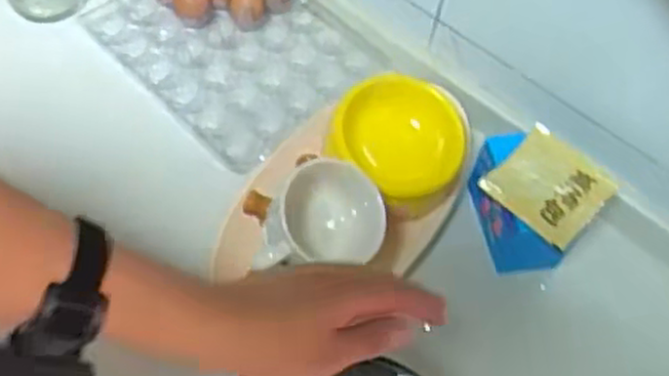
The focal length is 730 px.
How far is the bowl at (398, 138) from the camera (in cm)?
68.9
